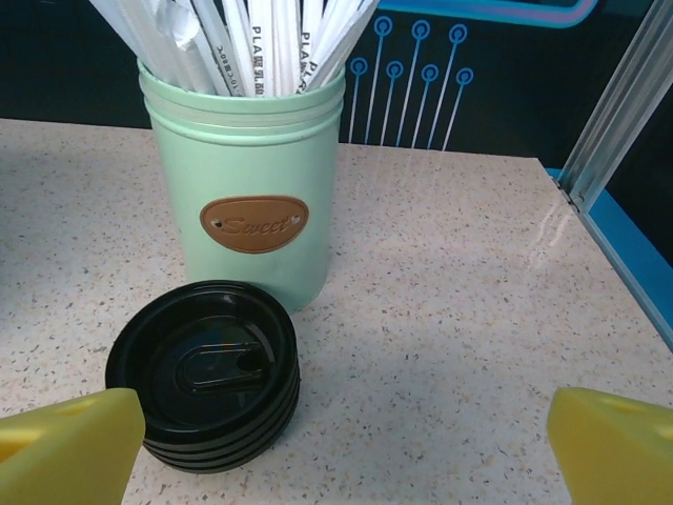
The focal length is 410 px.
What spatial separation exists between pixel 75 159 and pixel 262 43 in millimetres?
271

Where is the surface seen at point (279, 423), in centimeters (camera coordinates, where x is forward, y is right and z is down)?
(20.0, -2.9, 8.1)

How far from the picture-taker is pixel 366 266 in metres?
0.331

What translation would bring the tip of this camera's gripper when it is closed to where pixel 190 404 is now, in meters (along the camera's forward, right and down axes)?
(0.104, -0.072, 0.036)

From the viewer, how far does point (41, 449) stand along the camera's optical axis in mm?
65

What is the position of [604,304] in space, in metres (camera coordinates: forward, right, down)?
(0.326, 0.212, 0.038)

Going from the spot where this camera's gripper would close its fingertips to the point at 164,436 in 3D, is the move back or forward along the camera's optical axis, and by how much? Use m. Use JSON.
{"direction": "forward", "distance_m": 0.081}

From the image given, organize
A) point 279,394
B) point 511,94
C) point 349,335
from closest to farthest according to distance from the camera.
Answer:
1. point 279,394
2. point 349,335
3. point 511,94

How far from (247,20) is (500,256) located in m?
0.265

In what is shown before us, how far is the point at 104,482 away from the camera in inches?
3.16

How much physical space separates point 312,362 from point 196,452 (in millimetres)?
99

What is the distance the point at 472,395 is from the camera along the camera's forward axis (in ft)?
0.846

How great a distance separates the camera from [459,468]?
22.4 centimetres

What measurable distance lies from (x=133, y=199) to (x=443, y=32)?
0.332 metres

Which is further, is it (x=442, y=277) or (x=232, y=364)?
(x=442, y=277)

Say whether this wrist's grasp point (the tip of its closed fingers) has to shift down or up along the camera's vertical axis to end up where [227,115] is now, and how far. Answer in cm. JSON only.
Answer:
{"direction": "up", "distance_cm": 9.7}

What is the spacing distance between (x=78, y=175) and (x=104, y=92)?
0.350ft

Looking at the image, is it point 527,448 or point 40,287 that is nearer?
point 527,448

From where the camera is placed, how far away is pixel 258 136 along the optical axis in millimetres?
190

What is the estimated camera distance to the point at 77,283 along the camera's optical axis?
292mm

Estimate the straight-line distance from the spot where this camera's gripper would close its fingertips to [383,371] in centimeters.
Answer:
17.8

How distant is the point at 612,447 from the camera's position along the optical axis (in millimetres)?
73

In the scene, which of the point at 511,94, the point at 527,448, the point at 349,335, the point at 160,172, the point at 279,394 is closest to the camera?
the point at 279,394

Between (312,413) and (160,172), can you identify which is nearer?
(312,413)

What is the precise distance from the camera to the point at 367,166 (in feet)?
1.446

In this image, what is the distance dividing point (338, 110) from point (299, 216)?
6.0cm

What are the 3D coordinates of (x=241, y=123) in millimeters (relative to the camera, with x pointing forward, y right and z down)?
(184, -43, -60)
